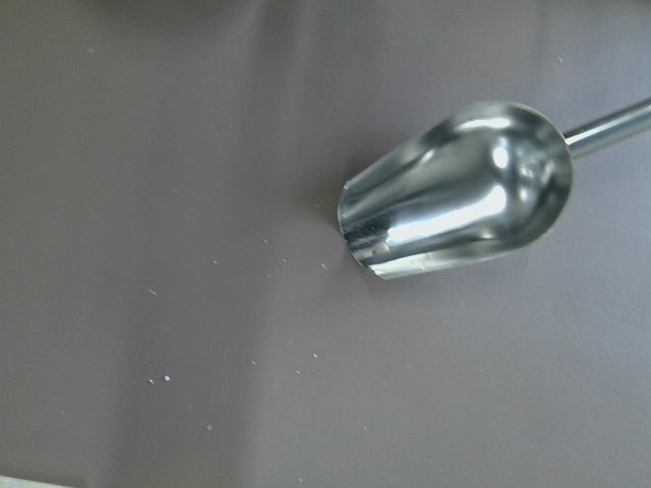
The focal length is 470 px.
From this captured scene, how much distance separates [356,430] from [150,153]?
244mm

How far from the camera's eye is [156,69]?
330 mm

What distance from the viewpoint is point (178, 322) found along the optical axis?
32.9 cm

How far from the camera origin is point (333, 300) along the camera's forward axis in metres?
0.334

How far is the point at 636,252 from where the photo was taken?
34.5cm

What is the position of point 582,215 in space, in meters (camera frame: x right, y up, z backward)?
(0.186, 0.020, -0.343)

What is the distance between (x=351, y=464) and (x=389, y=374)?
68mm

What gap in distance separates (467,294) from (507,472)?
13.1cm

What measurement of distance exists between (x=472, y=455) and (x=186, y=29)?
36.5cm

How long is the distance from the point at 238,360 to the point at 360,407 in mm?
92

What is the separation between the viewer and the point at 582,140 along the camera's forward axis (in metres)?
0.295

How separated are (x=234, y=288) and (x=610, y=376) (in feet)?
0.920

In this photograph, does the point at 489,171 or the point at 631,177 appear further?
the point at 631,177

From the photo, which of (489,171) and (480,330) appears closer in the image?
(489,171)

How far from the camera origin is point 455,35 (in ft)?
1.114

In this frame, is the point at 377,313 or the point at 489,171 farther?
the point at 377,313

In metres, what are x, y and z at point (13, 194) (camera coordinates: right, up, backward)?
(-0.217, 0.033, -0.325)

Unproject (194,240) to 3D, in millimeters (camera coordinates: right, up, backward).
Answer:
(-93, 1, -330)

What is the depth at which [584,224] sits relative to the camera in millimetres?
343

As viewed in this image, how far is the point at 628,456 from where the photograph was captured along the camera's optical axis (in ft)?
1.123

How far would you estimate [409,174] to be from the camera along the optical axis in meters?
0.314
